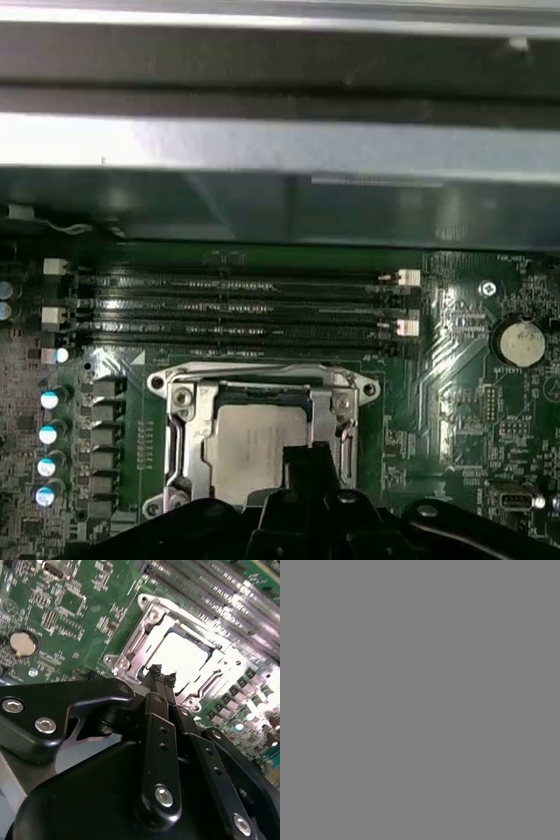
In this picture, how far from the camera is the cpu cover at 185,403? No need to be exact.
About 20 cm from the camera.
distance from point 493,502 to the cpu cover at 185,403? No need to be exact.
Close to 14 cm.
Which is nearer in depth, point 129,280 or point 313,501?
It's point 313,501.
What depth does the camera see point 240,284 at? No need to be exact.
I'd say 21 cm.
